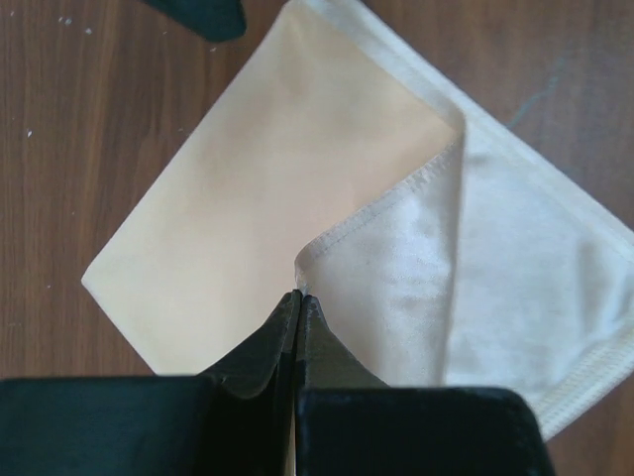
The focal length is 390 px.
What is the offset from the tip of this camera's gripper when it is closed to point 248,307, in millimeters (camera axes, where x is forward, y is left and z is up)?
(84, 37, -16)

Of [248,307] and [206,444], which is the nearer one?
[206,444]

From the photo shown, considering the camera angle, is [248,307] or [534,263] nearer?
[534,263]

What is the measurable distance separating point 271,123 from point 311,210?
2.20 inches

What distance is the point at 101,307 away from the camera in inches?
10.37

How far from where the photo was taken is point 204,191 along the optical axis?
0.236m

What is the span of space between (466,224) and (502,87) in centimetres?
7.0

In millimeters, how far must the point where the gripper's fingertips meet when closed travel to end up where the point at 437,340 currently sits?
78

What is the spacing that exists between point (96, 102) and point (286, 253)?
0.556 feet

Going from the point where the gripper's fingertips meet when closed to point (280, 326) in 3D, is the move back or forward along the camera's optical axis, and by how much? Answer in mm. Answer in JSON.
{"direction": "back", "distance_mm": 41}

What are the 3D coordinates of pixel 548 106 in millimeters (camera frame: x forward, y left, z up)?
(185, -109, 65)

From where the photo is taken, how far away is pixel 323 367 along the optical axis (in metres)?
0.081

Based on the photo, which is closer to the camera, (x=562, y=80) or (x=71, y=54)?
(x=562, y=80)

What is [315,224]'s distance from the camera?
8.55 inches

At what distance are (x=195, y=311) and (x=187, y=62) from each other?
0.508 ft

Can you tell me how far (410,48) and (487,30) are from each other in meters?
0.038

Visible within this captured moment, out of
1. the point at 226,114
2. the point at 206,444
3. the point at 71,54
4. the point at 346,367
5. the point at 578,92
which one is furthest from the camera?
the point at 71,54

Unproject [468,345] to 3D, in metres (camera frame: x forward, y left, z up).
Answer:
(0.193, -0.073, -0.052)

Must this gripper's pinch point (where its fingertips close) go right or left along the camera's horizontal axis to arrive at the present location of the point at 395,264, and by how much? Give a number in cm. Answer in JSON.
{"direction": "right", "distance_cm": 4.5}

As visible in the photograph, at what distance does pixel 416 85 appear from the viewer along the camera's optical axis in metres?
0.200

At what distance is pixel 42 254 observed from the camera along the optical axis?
278mm

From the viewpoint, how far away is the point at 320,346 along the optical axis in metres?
0.093

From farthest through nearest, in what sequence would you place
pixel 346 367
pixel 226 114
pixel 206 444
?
pixel 226 114
pixel 346 367
pixel 206 444

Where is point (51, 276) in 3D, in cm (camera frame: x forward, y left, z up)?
(27.7, 19.7, -2.5)

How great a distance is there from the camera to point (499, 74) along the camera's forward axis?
0.190 metres

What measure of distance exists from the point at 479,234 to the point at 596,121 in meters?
0.074

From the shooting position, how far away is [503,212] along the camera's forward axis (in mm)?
191
